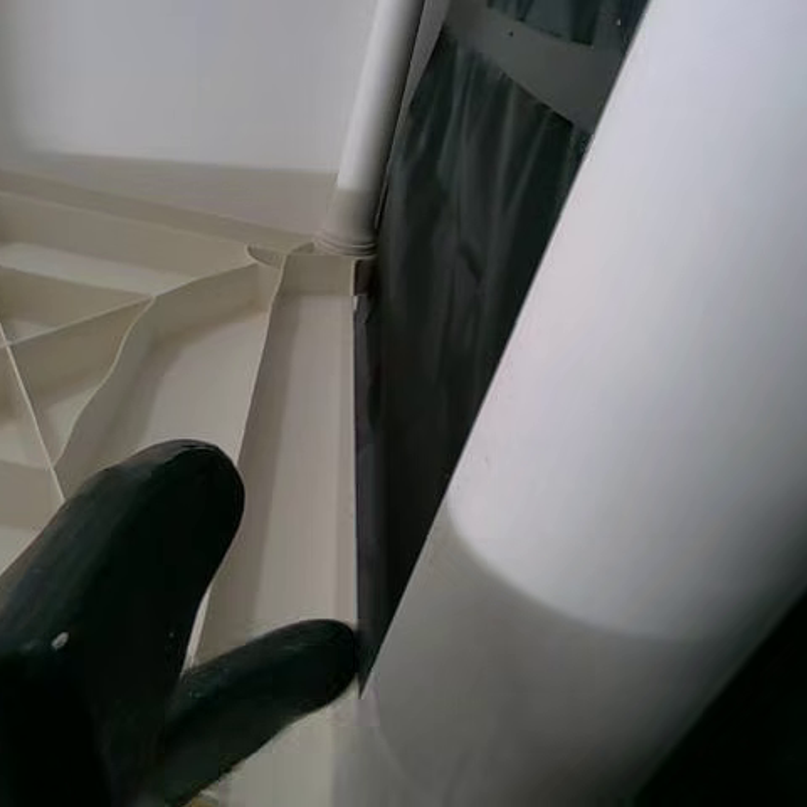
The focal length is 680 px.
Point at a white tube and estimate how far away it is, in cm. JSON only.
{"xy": [348, 231], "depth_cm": 50.7}
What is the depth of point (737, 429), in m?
0.078
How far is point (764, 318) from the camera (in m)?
0.074
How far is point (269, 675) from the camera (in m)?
0.106
